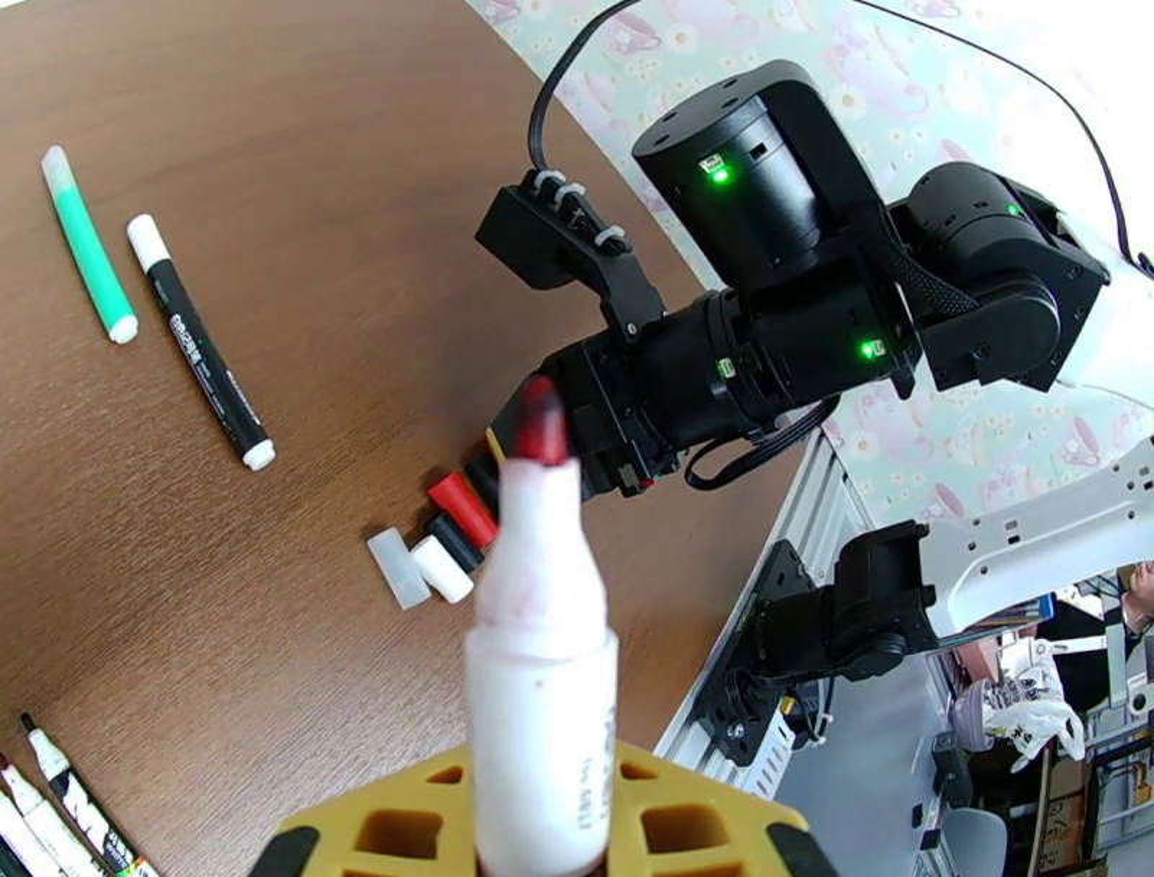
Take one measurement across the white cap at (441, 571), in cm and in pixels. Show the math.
True span ≈ 3.2 cm
Edge pixels: (419, 544), (463, 597)
Span in pixels = √((463 - 419)² + (597 - 544)²) = 69 px
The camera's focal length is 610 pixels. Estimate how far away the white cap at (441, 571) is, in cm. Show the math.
Distance from the camera = focal length · true span / span in pixels = 610 · 3.2 / 69 = 28.3 cm
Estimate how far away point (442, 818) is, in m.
0.068
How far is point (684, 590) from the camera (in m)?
0.394
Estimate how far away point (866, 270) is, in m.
0.178
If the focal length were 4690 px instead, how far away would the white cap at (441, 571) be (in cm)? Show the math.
Distance from the camera = focal length · true span / span in pixels = 4690 · 3.2 / 69 = 217.5 cm
